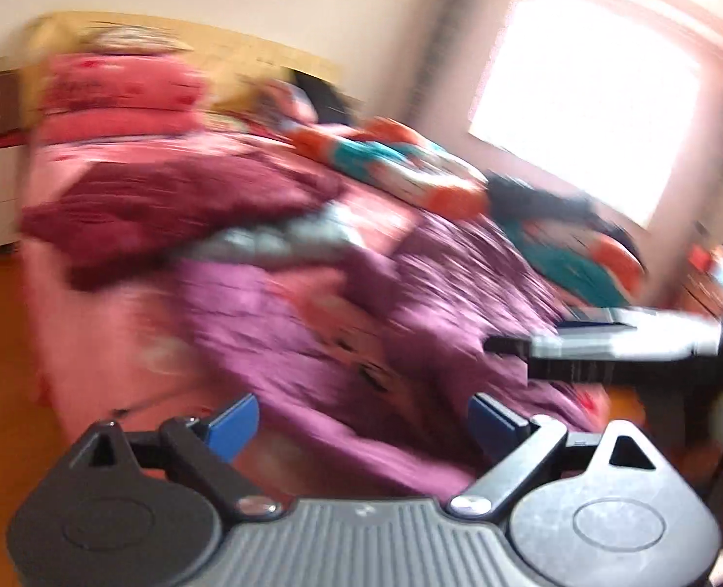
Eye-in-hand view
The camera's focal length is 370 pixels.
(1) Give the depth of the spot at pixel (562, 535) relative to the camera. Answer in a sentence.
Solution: The z-distance from the camera to the spot at pixel (562, 535) is 44 millimeters.
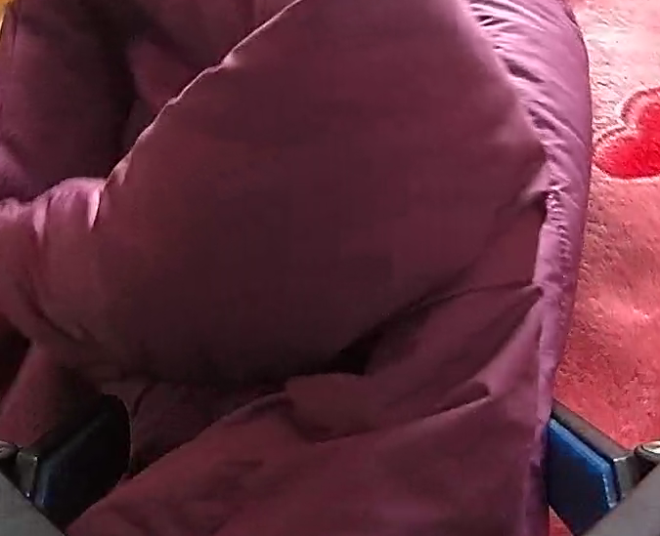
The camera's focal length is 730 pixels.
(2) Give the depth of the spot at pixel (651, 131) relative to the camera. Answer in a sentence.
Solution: The z-distance from the camera to the spot at pixel (651, 131) is 242 millimeters.
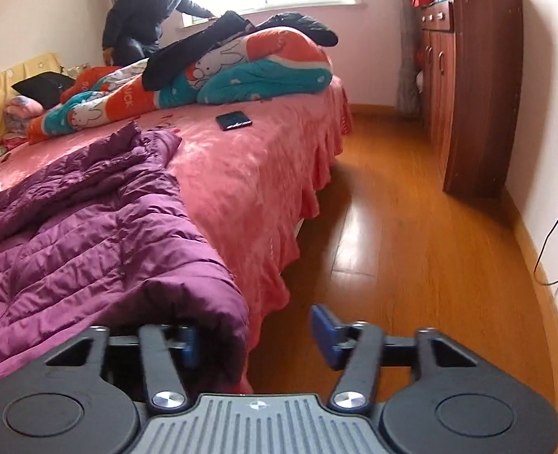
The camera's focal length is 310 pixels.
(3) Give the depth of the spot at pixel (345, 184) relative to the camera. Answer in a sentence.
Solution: The z-distance from the camera to the spot at pixel (345, 184) is 1414 millimeters.
